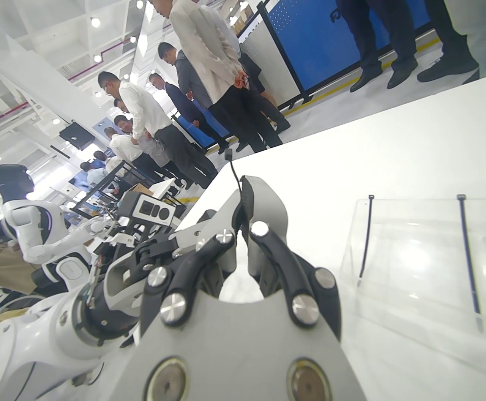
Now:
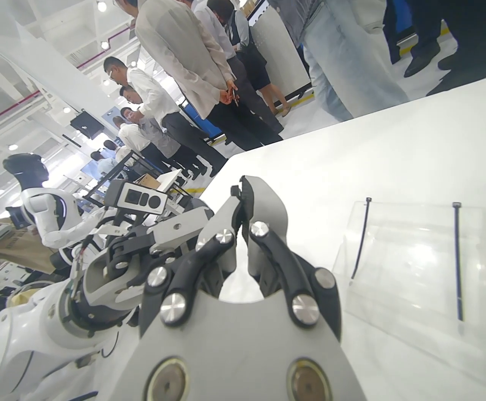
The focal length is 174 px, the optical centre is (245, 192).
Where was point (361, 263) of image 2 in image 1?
[367, 262]
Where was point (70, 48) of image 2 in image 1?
[62, 60]
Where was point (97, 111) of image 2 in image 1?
[88, 121]
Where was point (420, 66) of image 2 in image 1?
[400, 79]
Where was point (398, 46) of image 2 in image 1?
[380, 61]
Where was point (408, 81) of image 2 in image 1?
[392, 92]
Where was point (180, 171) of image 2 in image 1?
[172, 180]
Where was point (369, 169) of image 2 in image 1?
[367, 170]
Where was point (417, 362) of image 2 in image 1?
[436, 363]
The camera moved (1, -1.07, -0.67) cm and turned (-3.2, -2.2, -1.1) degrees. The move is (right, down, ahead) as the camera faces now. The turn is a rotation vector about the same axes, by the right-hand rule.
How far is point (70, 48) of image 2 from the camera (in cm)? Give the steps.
In image 1: (62, 60)
Lens distortion: too large to triangulate
Depth by eye ≈ 288.6 cm
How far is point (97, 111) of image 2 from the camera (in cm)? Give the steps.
In image 1: (88, 121)
Lens distortion: too large to triangulate
Depth by eye ≈ 303.2 cm
